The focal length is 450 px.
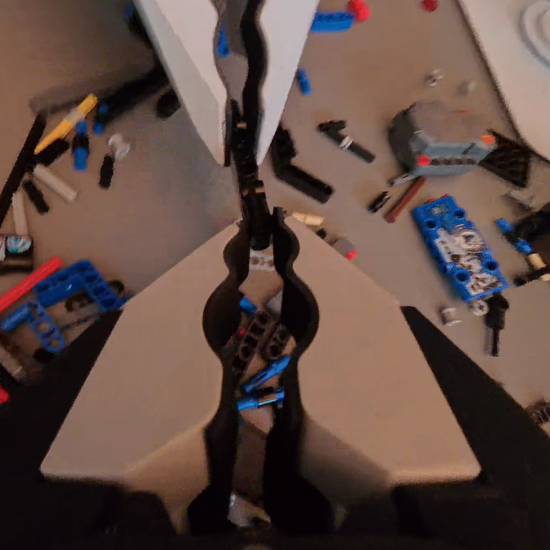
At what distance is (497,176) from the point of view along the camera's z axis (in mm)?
277

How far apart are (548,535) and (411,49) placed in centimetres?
31.3

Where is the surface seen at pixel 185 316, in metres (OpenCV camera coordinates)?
(-0.018, 0.008, 0.091)

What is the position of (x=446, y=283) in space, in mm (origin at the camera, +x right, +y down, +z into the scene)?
(89, 3, 234)

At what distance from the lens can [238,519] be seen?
166 millimetres

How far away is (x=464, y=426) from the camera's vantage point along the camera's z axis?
2.83 inches

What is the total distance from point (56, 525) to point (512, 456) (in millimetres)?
64

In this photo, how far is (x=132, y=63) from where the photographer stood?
0.234 meters

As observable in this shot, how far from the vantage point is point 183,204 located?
8.30 inches

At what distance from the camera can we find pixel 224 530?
0.522ft

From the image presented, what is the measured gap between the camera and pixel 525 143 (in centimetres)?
29.7

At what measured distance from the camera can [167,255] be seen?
19.9 cm

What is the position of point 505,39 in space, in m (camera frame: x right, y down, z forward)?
(0.170, -0.176, 0.331)

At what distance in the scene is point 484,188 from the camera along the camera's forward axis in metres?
0.270
